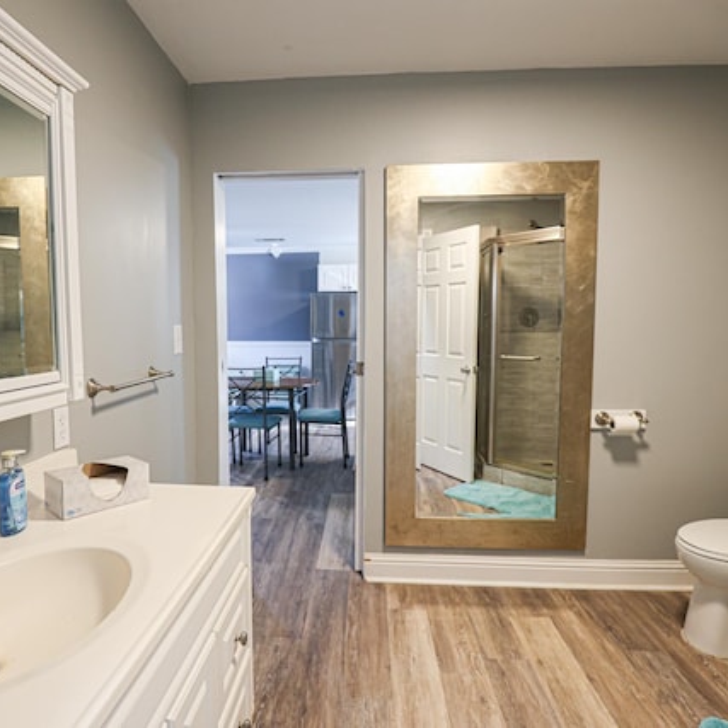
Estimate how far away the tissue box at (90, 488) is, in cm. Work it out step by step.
Edge pixels: (44, 498), (149, 475)
True span ≈ 27.4 cm
Span in the image = √((149 − 44)² + (498 − 475)²) = 107 px
Focal length ≈ 500 px
Depth = focal length × true span ÷ span in the image = 500 × 27.4 ÷ 107 = 128.0 cm
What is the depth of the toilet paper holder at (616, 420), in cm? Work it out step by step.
Edge pixels: (590, 422), (649, 422)
True span ≈ 26.9 cm
Span in the image = 649 − 590 = 59 px
Depth = focal length × true span ÷ span in the image = 500 × 26.9 ÷ 59 = 228.0 cm
